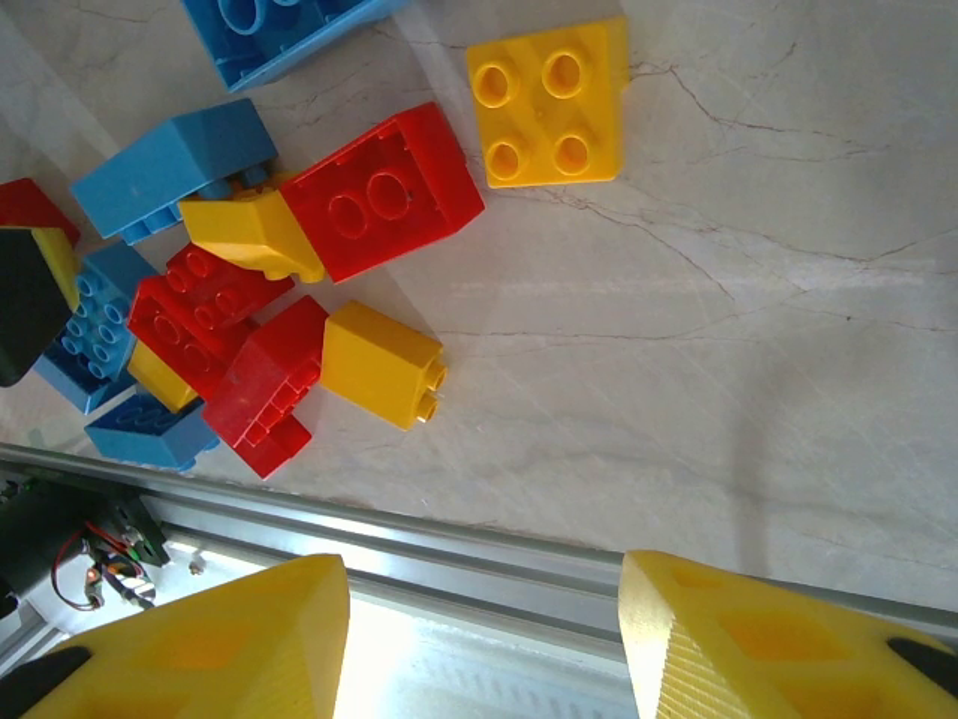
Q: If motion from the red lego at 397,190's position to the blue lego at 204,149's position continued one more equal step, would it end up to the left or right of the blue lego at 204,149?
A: left
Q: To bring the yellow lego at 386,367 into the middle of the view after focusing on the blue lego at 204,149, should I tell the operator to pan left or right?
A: right
